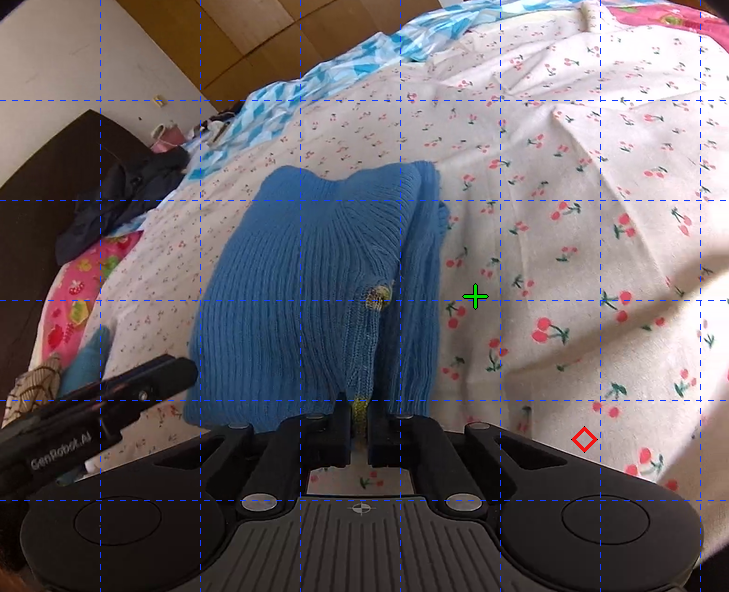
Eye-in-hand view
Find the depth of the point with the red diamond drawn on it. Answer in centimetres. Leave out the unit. 10.3
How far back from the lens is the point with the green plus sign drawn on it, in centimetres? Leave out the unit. 19.6
